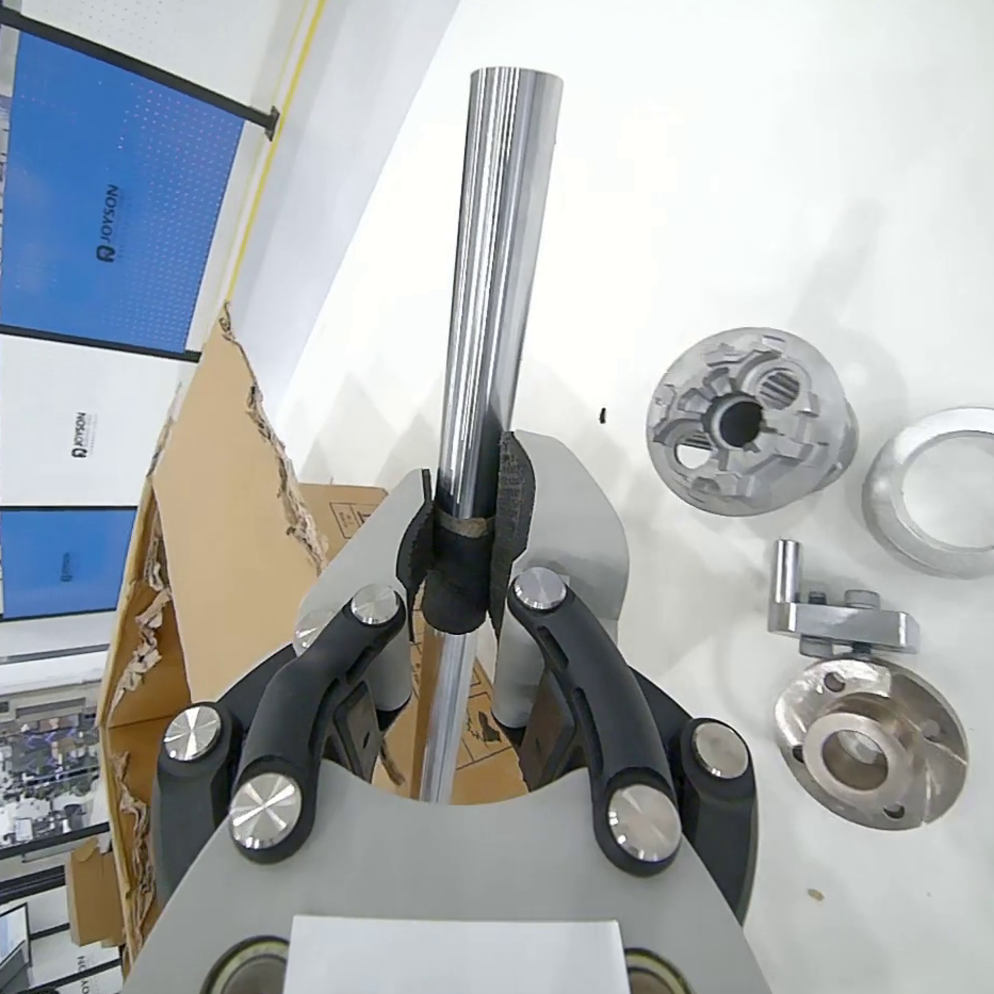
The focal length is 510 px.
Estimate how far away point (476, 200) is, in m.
0.098
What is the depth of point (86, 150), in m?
2.166
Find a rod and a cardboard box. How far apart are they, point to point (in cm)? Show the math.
Rod: pixel (514, 104), depth ≈ 9.0 cm
Cardboard box: pixel (93, 878), depth ≈ 113.5 cm
Gap in the image plane ≈ 138.7 cm
Depth gap = 113.5 - 9.0 = 104.5 cm
Straight-line distance = sqrt(gap in the image plane^2 + depth gap^2) = sqrt(138.7^2 + 104.5^2) = 173.7 cm
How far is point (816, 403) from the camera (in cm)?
13.5
